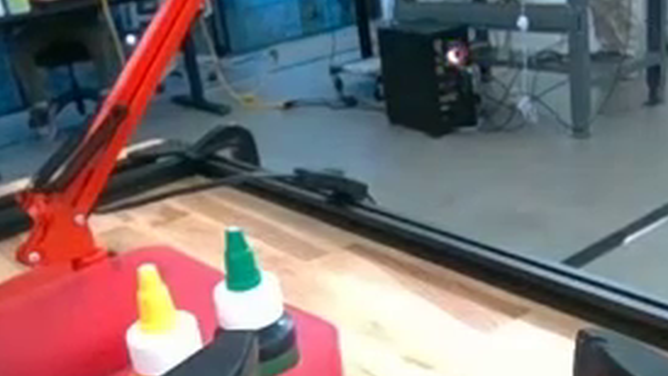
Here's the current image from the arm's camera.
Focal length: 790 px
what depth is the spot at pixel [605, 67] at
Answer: 11.6 feet.
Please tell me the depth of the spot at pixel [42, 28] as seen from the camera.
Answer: 11.8 feet.
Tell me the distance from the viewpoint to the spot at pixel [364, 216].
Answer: 2.0 feet.
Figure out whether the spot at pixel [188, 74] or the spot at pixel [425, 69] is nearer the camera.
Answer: The spot at pixel [425, 69].
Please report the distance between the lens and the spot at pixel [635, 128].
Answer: 10.9 feet.
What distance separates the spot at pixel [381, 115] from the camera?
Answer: 13.3 feet.
